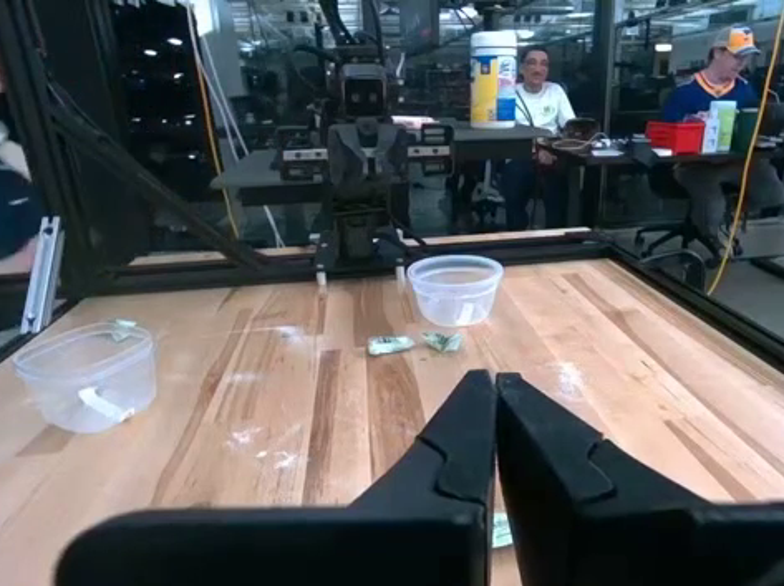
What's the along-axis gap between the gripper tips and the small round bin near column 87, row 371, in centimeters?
Something like 25.2 cm.
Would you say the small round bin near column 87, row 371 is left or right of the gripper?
The answer is left.
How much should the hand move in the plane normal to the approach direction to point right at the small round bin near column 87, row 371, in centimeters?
It's 27.8 cm to the left and 13.2 cm down in the gripper's frame.
